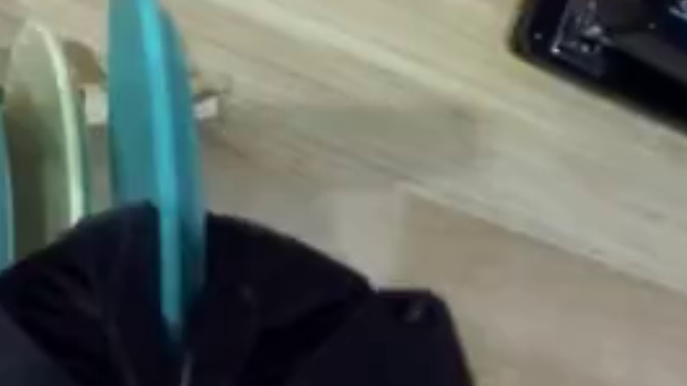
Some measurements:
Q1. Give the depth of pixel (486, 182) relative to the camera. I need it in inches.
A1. It's roughly 16.7 in from the lens.

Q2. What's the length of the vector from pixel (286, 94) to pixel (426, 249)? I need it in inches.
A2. Around 3.5 in.

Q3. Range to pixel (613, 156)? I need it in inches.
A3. Pixel (613, 156) sits about 17.6 in away.

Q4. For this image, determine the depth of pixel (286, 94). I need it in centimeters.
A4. 39.1 cm.

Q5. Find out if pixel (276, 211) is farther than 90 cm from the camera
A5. Nope.

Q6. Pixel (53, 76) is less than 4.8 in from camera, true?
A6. Nope.

